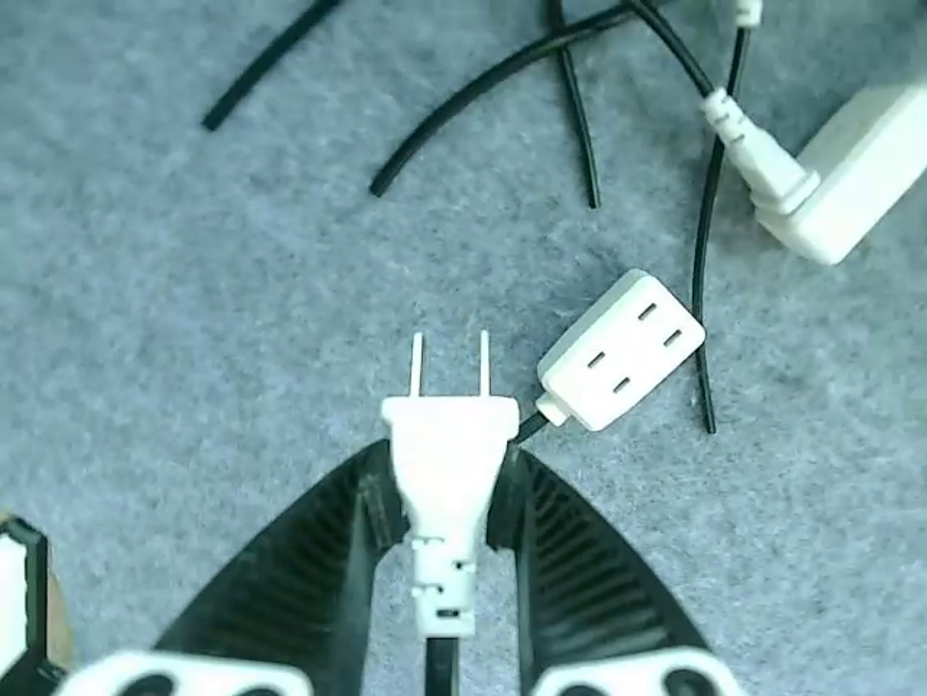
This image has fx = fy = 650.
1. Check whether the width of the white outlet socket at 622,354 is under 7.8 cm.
yes
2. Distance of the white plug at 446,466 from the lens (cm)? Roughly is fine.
12 cm
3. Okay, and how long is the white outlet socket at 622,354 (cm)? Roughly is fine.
6 cm
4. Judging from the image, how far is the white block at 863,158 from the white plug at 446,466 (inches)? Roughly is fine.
6 in
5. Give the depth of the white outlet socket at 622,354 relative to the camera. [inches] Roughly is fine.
8 in
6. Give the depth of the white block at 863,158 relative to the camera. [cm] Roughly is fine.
17 cm
